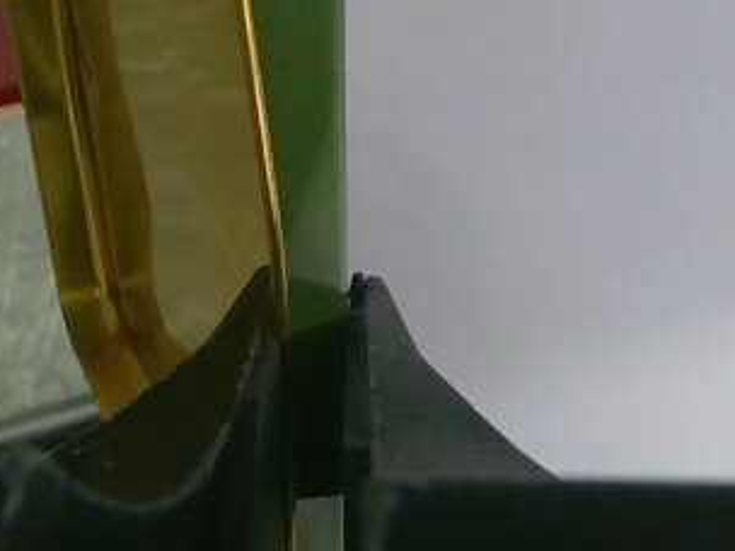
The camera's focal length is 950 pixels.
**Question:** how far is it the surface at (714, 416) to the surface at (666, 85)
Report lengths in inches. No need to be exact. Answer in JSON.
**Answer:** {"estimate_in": 11}

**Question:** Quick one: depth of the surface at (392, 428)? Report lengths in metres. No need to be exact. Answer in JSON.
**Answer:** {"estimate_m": 0.09}

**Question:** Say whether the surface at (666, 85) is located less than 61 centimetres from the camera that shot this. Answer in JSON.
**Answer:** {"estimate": false}

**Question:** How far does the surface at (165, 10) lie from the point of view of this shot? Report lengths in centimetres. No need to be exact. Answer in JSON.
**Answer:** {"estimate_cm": 16}

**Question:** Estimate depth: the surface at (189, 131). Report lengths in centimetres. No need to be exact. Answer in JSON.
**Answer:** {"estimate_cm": 17}

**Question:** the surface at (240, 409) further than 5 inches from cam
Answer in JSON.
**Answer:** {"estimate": false}

